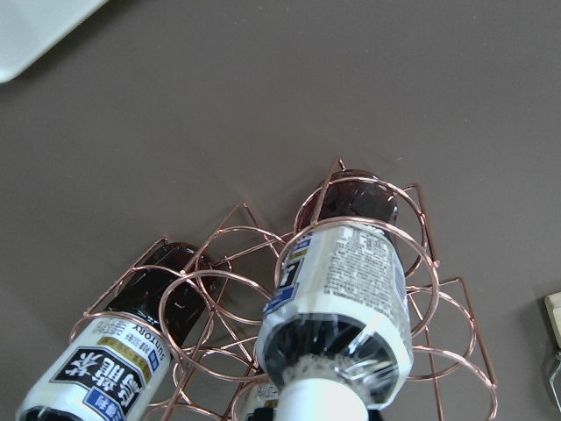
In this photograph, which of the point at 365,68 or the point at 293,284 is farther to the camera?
the point at 365,68

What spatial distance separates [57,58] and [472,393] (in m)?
0.487

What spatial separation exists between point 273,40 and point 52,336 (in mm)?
395

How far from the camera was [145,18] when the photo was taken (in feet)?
0.951

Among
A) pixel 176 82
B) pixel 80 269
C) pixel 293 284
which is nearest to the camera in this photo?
pixel 293 284

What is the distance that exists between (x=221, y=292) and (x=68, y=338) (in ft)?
0.643

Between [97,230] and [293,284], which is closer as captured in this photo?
[293,284]

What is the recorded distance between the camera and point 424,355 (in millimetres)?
397

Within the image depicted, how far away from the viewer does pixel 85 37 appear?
30.0cm

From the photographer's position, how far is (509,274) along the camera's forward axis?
0.346m

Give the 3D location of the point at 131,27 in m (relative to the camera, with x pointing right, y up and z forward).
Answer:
(-0.109, 0.132, 0.294)

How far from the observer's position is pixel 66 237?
15.17 inches

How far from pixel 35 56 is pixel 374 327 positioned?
0.313 meters

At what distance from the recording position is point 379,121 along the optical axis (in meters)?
0.302

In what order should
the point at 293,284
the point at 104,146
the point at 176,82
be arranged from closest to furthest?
the point at 293,284, the point at 176,82, the point at 104,146

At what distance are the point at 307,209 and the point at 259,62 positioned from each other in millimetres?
113

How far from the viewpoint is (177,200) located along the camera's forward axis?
353 mm

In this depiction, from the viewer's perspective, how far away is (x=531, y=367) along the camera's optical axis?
1.272ft

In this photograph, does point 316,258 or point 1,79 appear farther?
point 1,79

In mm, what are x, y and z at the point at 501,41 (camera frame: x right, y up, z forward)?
(147, 112, 270)

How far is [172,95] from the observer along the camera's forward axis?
1.024 feet

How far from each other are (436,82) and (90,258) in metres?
0.342

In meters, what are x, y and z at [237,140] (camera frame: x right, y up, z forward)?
(-0.035, 0.055, 0.323)
